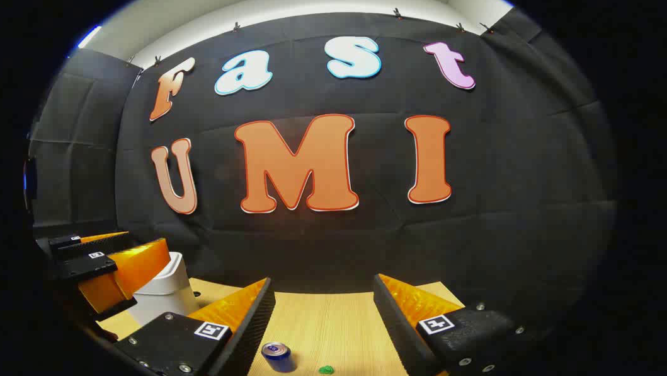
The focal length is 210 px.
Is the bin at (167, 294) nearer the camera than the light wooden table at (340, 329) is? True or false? True
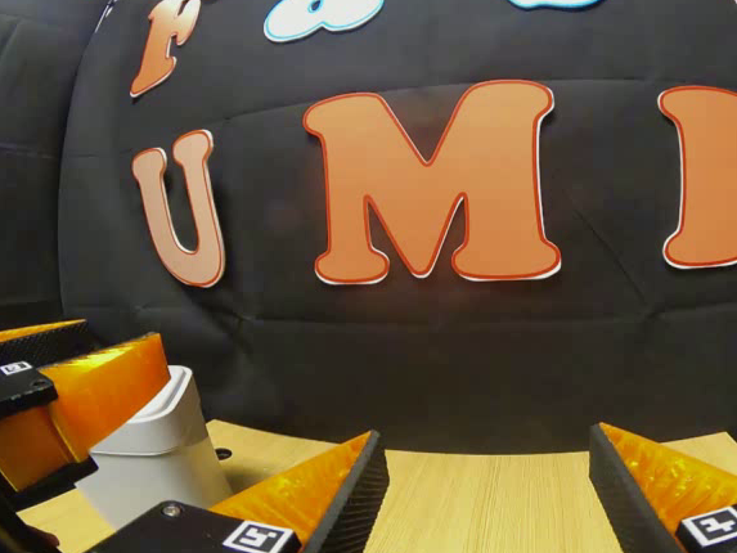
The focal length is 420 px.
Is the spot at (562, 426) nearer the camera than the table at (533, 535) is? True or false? False
